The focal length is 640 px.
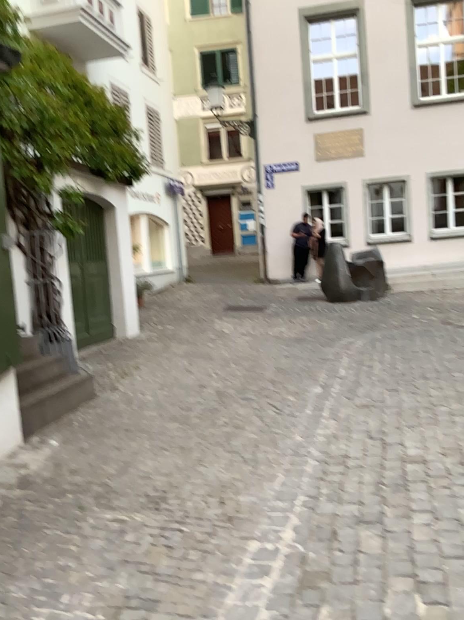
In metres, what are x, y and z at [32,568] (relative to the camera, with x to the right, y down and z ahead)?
(-0.91, 1.18, 2.89)

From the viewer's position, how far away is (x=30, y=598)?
8.72ft

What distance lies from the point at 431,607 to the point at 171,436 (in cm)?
251

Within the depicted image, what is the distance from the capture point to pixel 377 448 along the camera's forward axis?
4264 mm

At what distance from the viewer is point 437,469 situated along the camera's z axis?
383 centimetres

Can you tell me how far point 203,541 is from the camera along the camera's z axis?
10.3 feet

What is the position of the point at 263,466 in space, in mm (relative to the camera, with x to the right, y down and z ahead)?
(203, 998, 4081)

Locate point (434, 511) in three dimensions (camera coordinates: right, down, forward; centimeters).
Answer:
(104, 103, 330)

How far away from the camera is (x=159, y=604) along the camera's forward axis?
2.61 metres

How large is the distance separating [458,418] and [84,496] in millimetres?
2735

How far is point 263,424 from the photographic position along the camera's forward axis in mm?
4908

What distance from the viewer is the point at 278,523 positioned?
3292 millimetres

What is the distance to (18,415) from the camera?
4578 millimetres

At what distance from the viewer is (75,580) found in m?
2.79
